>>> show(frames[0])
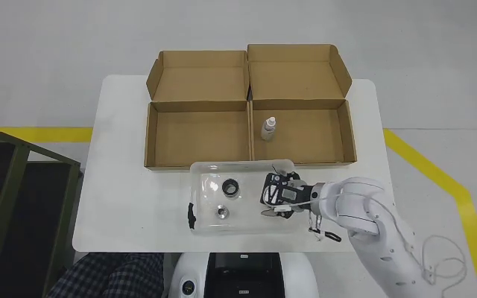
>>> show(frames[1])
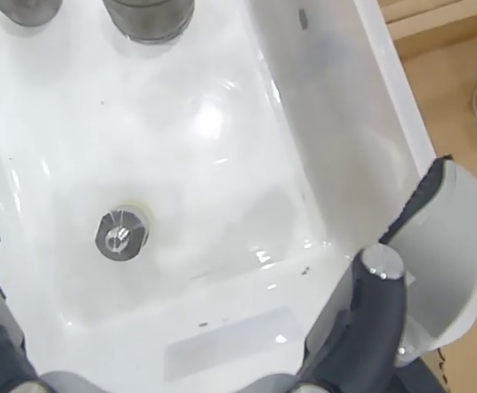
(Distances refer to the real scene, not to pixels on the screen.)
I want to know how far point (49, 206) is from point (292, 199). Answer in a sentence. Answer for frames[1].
As the crow flies, point (49, 206) to point (292, 199) is 5.6 inches.
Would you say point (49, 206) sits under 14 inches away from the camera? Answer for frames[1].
yes
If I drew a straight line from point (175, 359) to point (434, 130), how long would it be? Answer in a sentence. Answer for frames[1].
Measured point to point, point (175, 359) and point (434, 130) are 8.0 inches apart.
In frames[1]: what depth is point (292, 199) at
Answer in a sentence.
As far as I can tell, point (292, 199) is 9.1 inches from the camera.
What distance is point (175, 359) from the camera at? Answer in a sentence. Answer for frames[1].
The distance between the camera and point (175, 359) comes out to 9.2 inches.
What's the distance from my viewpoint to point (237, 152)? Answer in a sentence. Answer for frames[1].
Point (237, 152) is at a depth of 8.9 inches.
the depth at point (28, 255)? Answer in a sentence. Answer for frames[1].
From the lens, point (28, 255) is about 8.5 inches away.
